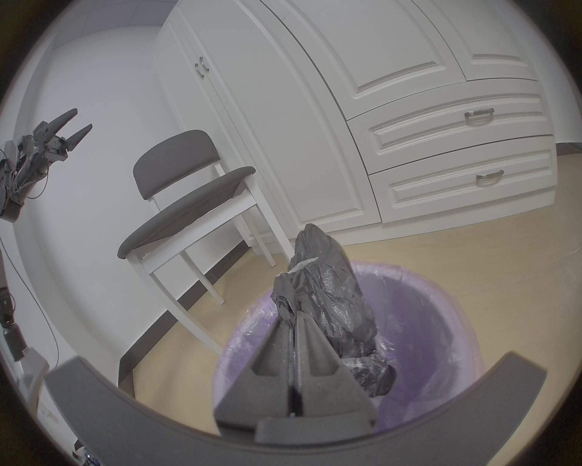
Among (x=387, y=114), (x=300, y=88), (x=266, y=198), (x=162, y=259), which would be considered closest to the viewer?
(x=162, y=259)

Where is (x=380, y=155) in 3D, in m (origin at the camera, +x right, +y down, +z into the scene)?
(0.274, -0.237, 0.410)

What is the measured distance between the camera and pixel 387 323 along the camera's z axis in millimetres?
147

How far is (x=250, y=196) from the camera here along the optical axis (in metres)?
0.373

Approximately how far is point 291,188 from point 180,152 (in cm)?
51.8

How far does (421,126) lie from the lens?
1.004ft

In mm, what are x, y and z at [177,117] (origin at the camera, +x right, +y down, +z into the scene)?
(-686, -700, 684)

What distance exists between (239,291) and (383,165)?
81.1 centimetres

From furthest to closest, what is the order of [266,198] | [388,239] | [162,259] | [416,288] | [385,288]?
[266,198] → [388,239] → [162,259] → [385,288] → [416,288]

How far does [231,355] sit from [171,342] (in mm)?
784

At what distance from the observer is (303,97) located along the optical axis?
41.0 cm

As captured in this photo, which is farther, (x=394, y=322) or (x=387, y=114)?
(x=387, y=114)

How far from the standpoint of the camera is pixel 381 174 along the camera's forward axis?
0.440 metres

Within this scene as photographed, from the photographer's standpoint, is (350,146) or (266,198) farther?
(266,198)

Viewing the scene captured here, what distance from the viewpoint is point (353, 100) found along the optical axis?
14.02 inches

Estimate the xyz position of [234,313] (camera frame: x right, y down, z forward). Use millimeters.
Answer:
(-239, 341, 600)

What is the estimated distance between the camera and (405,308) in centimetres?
12.7

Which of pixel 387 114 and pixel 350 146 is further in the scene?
pixel 350 146

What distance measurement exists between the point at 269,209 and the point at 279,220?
36.4 centimetres

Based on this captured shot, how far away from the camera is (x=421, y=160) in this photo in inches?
13.98

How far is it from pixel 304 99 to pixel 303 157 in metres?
0.200

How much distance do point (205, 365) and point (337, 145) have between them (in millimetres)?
858

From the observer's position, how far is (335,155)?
47.8cm
